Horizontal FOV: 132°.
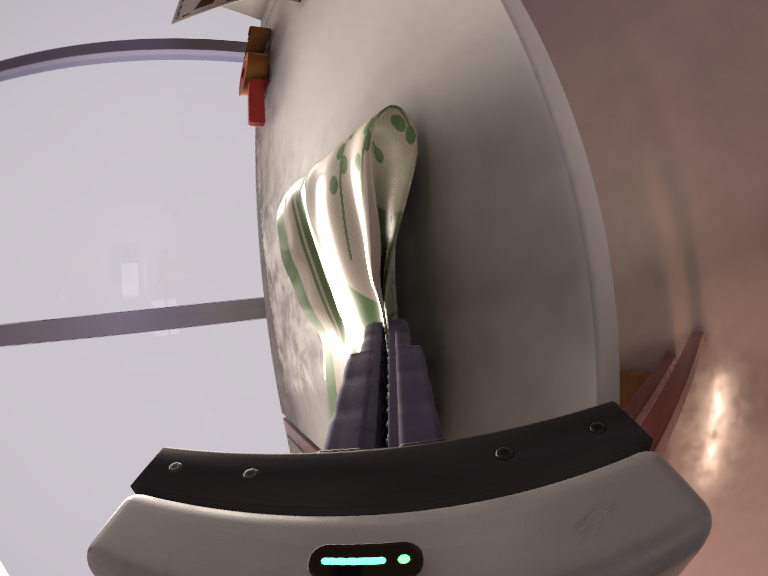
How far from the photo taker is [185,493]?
5.8 centimetres

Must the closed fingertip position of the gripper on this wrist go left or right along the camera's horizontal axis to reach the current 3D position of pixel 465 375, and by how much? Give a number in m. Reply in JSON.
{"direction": "right", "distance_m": 0.048}

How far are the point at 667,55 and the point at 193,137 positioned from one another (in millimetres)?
1523

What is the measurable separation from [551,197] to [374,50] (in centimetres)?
22.4

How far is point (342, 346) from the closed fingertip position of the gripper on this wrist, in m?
0.133

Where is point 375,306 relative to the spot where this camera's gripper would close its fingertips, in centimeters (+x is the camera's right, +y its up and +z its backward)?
(-0.9, 1.9, -1.8)

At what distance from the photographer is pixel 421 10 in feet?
0.626

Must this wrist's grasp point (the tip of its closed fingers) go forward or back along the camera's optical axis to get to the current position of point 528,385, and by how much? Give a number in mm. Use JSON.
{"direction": "back", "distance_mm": 47}

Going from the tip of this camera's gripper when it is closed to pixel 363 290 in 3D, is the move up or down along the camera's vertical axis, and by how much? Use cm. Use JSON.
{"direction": "up", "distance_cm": 3.0}

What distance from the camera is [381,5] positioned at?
0.232 meters

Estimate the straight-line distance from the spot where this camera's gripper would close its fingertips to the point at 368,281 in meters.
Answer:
0.042

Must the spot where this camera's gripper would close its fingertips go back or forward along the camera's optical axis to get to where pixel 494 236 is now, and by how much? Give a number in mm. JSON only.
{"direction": "back", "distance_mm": 34}

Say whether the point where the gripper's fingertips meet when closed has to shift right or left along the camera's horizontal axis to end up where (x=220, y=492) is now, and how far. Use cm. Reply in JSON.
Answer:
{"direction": "left", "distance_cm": 4.0}

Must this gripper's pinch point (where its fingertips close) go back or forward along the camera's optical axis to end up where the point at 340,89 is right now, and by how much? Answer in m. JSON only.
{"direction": "forward", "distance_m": 0.106}

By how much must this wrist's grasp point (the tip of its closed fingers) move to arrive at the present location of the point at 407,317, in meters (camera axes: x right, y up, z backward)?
(0.015, 0.009, -0.042)

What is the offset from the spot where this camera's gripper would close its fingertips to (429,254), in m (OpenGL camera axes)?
(0.027, 0.054, -0.014)

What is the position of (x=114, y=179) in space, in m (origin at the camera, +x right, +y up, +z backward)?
(-0.927, 0.373, -0.841)

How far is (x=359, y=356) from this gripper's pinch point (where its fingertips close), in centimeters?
5.3

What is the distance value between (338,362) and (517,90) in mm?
293

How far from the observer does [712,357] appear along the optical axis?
0.511 meters
